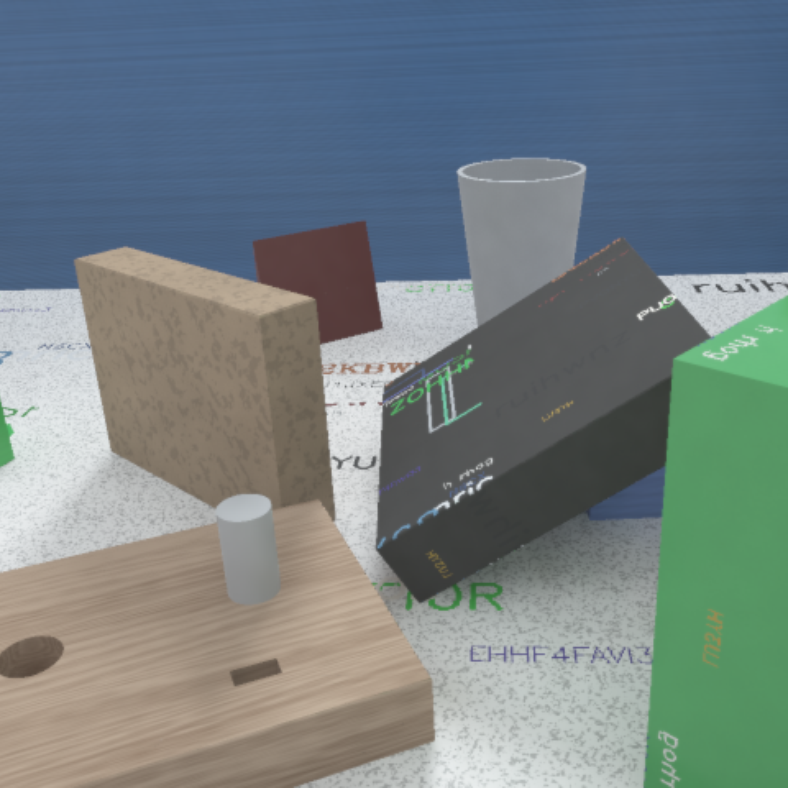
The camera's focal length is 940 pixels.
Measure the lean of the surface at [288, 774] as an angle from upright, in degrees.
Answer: 0 deg
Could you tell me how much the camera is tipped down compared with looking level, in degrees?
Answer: 23 deg
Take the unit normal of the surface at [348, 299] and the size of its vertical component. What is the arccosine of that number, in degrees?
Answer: 78 deg
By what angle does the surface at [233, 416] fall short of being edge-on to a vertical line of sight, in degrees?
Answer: 0 deg
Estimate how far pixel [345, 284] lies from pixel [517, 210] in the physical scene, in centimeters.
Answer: 12.9cm
